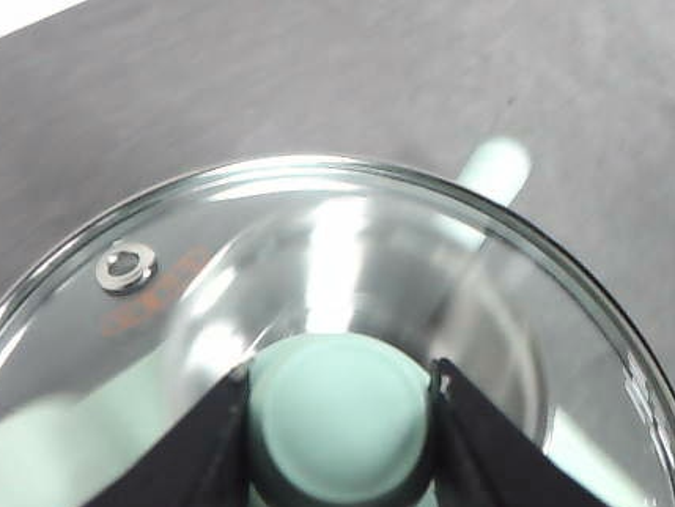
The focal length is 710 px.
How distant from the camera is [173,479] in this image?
8.7cm

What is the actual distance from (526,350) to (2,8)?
0.50 m

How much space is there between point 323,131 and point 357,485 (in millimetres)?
435

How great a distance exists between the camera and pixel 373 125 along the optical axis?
53.0 centimetres

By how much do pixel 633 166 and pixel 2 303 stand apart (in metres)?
0.47

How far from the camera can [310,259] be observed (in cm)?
18.4

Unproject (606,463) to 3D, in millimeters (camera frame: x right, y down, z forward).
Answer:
(62, 49, 169)

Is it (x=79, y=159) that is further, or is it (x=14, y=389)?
(x=79, y=159)

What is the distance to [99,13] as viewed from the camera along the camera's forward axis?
562 millimetres

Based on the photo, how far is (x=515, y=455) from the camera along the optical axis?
0.09 meters

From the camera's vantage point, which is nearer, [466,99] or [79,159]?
[79,159]

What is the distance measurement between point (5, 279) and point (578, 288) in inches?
14.67

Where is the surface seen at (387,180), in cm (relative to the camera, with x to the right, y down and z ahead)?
(1.3, -1.9, 18.6)

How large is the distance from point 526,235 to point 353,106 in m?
0.37

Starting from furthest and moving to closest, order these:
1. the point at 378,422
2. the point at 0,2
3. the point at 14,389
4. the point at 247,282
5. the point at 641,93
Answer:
the point at 641,93
the point at 0,2
the point at 247,282
the point at 14,389
the point at 378,422

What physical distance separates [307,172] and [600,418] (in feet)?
0.31

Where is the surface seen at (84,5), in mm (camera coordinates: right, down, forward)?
(-202, -198, 565)

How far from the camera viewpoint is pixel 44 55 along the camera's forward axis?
535 mm

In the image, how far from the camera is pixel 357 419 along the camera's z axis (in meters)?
0.11

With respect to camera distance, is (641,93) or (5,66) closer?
(5,66)

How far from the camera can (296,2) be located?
587mm

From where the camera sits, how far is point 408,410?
11.2 cm

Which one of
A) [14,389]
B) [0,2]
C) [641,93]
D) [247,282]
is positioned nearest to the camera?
[14,389]
